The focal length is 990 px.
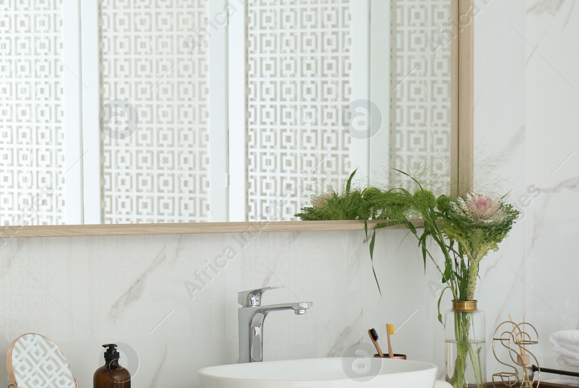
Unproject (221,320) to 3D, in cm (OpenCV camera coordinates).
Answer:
(-14, 27, 209)

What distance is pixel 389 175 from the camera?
232 cm

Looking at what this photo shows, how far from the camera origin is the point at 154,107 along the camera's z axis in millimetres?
2013

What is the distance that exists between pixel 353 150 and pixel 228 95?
338mm

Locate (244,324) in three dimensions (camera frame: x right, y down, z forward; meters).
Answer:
(-0.09, 0.27, 2.02)

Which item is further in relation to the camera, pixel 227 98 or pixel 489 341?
pixel 489 341

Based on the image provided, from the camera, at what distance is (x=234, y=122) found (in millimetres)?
2106

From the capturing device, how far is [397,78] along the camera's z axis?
91.9 inches

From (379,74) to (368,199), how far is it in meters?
0.29

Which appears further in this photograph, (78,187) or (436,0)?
(436,0)

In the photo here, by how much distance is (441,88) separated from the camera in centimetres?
240

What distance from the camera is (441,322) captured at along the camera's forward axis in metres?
2.36

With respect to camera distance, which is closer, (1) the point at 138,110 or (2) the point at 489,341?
(1) the point at 138,110

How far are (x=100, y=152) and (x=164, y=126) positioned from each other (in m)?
0.15

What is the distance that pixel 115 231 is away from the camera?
194cm

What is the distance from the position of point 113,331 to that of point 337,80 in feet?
2.48

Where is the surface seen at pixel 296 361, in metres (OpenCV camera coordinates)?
(0.01, 0.35, 2.04)

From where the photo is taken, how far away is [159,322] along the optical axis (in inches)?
79.2

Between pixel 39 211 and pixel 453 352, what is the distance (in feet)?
3.12

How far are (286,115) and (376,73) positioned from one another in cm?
27

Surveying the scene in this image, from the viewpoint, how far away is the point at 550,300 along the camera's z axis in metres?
2.57
